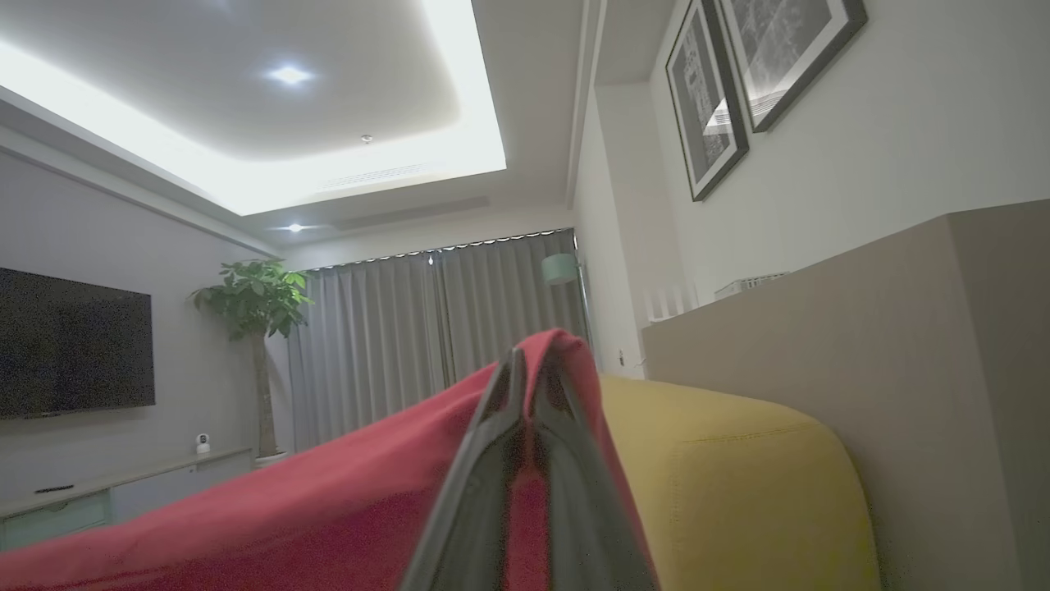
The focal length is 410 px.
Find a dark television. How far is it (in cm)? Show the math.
Location: (75, 345)
Endpoints: (77, 281), (77, 412)
Apparent size = 412 - 281 = 131 px
Real size ~ 71.0 cm
Depth = focal length * real size / apparent size = 410 * 71.0 / 131 = 222.2 cm
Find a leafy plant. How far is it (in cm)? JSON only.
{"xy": [254, 304], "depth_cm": 320.1}
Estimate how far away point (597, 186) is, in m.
2.419
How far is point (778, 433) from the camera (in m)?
0.591
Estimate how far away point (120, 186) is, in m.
2.501
